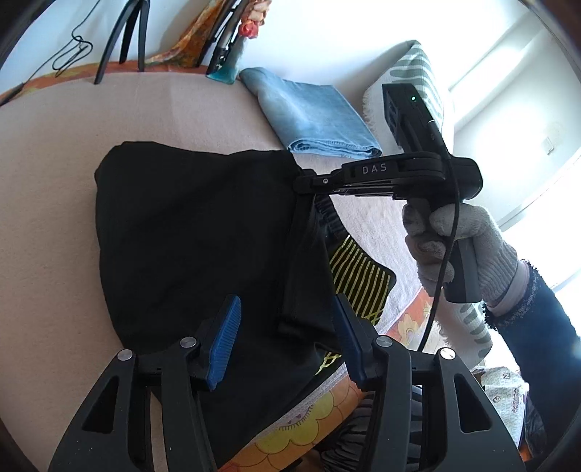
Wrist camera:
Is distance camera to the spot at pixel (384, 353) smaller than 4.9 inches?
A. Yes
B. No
A
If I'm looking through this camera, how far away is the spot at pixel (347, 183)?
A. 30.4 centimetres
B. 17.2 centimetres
B
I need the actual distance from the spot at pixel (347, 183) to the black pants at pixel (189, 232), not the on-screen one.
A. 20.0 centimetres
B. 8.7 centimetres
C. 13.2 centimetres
C
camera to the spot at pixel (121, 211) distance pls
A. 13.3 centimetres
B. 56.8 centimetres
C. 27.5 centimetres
A
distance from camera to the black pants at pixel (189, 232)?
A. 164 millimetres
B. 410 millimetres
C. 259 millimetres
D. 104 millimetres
A
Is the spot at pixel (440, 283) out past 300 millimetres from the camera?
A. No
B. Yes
A
